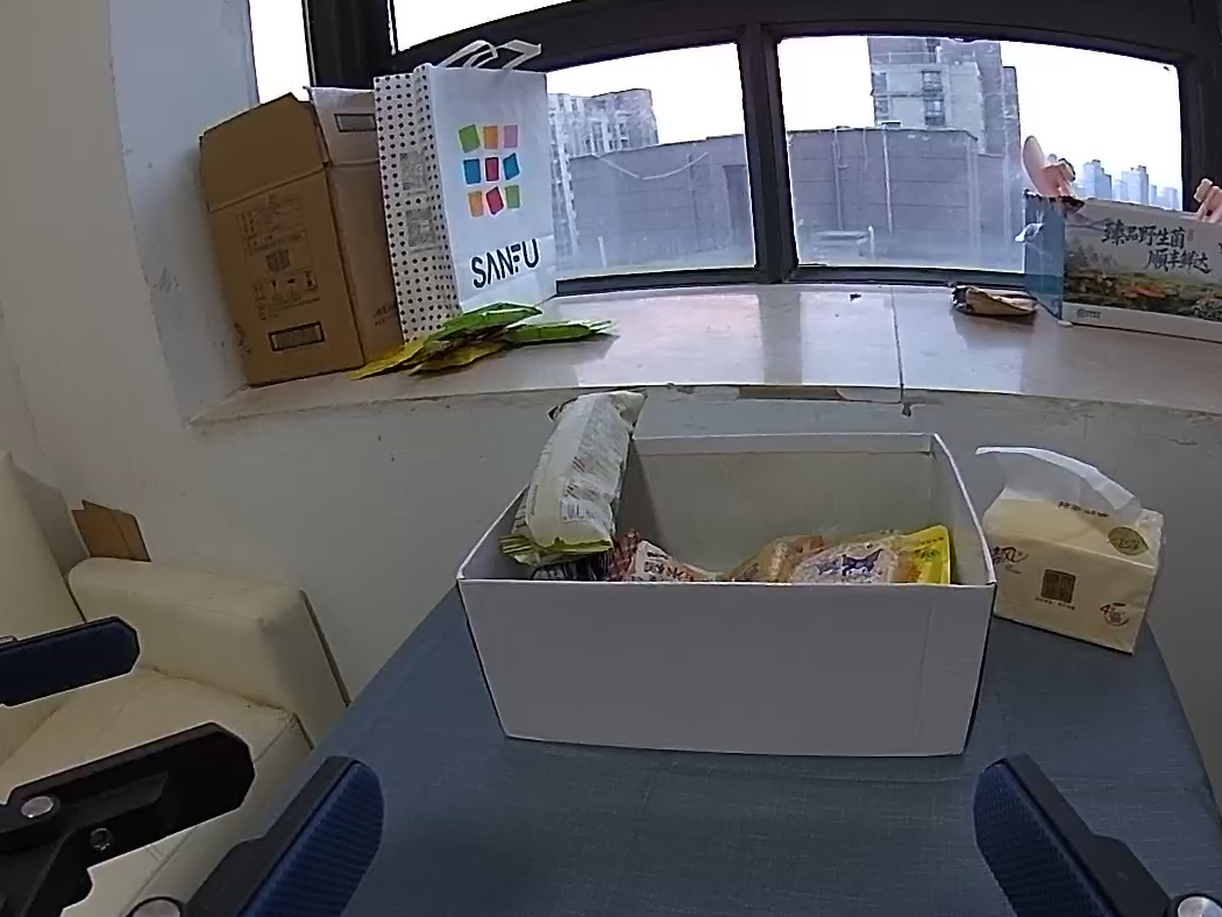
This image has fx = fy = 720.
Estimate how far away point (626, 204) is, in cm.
110.6
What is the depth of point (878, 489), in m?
0.526
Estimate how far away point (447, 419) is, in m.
0.705
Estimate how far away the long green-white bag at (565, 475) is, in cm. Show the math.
Physical size ~ 5.8 cm
Edges: (536, 462), (619, 499)
Size in pixels = sqrt((619 - 536)**2 + (499 - 462)**2) = 91 px
Distance = focal length * physical size / size in pixels = 720 * 5.8 / 91 = 45.9 cm
